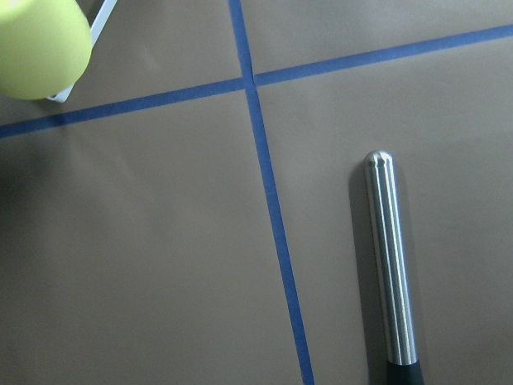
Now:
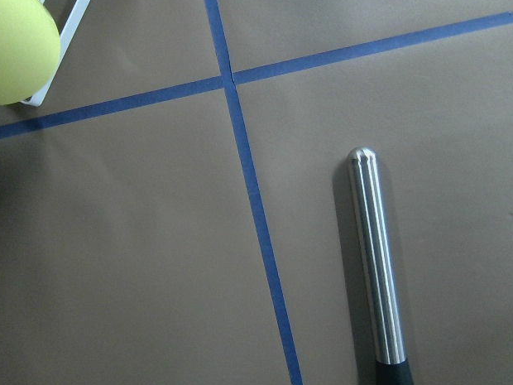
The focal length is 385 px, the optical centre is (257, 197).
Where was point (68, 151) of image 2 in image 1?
[90, 147]
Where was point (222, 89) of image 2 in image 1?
[243, 90]
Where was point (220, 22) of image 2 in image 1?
[243, 25]
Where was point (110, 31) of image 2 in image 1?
[135, 31]
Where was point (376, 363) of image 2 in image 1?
[388, 364]
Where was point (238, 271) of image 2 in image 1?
[254, 269]
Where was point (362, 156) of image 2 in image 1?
[379, 159]
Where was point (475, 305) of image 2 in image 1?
[486, 309]
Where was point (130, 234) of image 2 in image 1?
[148, 230]
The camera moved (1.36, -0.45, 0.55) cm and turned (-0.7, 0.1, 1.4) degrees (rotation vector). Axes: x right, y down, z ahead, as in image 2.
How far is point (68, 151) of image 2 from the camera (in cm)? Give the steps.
Match in image 1: (90, 147)
Lens distortion: small
Corrected for the turn = (90, 147) rotated by (0.7, -0.1, -1.4) degrees = (88, 146)
Parallax in x = 88 − 68 = 20 px
Pixels from centre = 88 − 257 = -169 px
Depth = (focal length × move right − pixels from centre × move ahead) ÷ parallax = (385 × 1.36 − (-169) × 0.55) ÷ 20 = (523.6 − (-92.95)) ÷ 20 = 616.55 ÷ 20 = 30.8 cm
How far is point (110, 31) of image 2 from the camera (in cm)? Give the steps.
Match in image 1: (135, 31)
Lens distortion: small
Corrected for the turn = (135, 31) rotated by (0.7, -0.1, -1.4) degrees = (130, 28)
Parallax in x = 130 − 110 = 20 px
Pixels from centre = 130 − 257 = -127 px
Depth = (focal length × move right − pixels from centre × move ahead) ÷ parallax = (385 × 1.36 − (-127) × 0.55) ÷ 20 = (523.6 − (-69.85)) ÷ 20 = 593.45 ÷ 20 = 29.7 cm
